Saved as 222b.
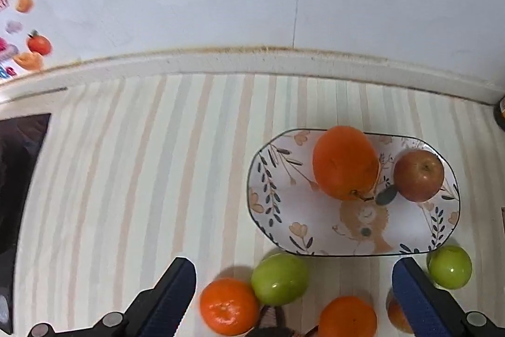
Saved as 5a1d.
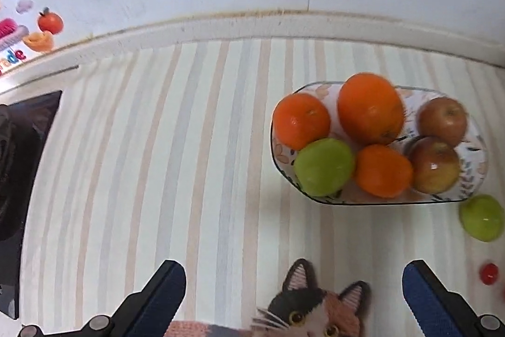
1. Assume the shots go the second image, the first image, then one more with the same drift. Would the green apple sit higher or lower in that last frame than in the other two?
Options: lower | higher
lower
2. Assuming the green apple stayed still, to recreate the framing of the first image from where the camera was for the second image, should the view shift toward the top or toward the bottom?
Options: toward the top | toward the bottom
toward the top
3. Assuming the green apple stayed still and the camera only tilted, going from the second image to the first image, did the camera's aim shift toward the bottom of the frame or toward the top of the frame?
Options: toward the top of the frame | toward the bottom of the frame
toward the top of the frame
